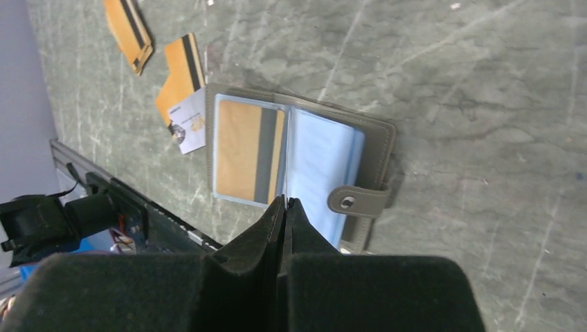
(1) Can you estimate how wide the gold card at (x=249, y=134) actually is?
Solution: 2.2 inches
